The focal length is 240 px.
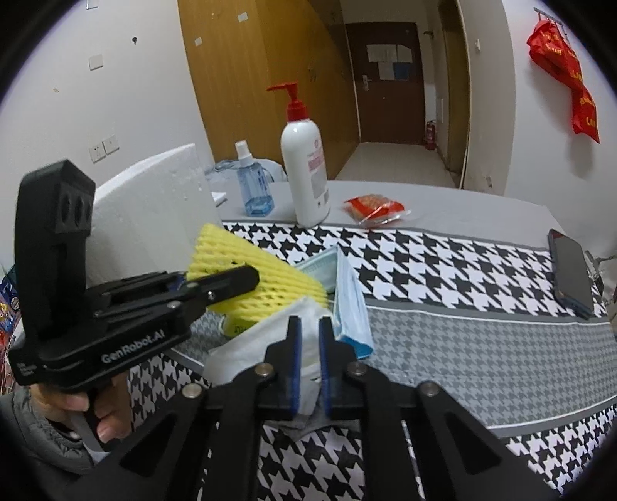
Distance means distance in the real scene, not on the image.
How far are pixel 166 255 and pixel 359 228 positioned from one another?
24.0cm

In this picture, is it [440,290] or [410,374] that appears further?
[440,290]

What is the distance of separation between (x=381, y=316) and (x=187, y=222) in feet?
0.702

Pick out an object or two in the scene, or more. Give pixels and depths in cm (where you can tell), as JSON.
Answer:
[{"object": "blue face masks", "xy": [347, 305], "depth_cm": 16.6}, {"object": "white tissue", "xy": [266, 343]}, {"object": "houndstooth cloth", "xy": [444, 262], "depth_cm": 23.8}]

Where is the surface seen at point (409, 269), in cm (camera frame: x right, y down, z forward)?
(10.9, 0.8, 24.1)

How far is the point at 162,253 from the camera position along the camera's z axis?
0.202m

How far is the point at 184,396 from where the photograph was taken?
61 millimetres

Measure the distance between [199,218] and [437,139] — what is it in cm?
354.9

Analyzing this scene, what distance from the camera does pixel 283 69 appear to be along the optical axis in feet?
3.626

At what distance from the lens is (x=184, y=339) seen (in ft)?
0.327

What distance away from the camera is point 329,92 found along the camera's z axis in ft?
6.238

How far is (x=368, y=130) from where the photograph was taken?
10.537 ft

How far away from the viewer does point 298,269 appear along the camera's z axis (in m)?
0.216

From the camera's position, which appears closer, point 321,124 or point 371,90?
point 321,124

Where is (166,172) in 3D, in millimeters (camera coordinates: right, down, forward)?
(-135, -85, 184)

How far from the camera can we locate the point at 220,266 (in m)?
0.151

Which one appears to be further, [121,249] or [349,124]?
[349,124]

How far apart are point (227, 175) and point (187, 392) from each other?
1.467 meters
